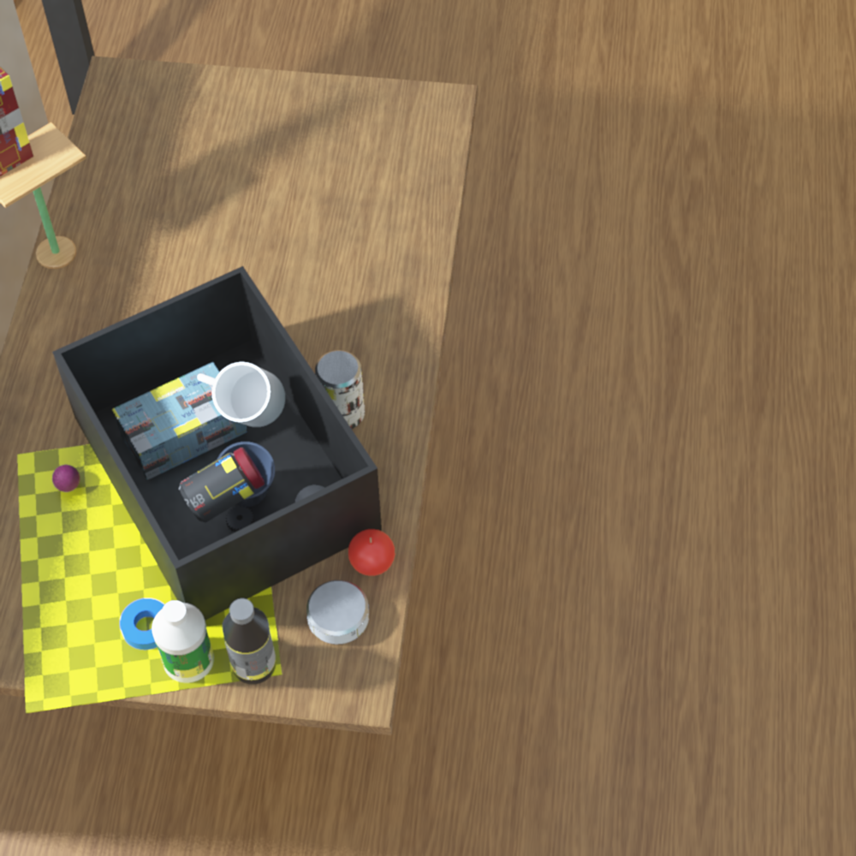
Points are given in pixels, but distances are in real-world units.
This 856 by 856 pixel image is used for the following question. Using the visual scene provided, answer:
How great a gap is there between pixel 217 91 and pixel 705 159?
117.2cm

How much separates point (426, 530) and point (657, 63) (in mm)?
1275

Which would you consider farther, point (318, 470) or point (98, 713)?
point (98, 713)

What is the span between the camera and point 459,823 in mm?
2821

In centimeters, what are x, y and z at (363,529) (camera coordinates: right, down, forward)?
(-9.1, 14.3, 240.1)

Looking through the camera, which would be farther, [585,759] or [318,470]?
[585,759]

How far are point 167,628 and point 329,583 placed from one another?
0.248 meters

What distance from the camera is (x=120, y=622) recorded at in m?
2.337

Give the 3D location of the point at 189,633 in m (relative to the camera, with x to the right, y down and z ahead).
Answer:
(-0.310, 0.267, 2.221)

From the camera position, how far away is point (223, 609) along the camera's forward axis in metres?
2.362

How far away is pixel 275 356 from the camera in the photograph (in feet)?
8.248

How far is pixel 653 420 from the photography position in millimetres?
3246

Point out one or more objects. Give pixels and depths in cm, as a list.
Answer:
- bottle (249, 643): 220.8 cm

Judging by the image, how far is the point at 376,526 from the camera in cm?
241.5

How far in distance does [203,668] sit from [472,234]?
145.5 cm

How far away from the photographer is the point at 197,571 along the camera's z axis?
88.40 inches

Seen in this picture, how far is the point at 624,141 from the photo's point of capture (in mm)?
3629

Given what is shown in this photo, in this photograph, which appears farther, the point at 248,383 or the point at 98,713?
the point at 98,713
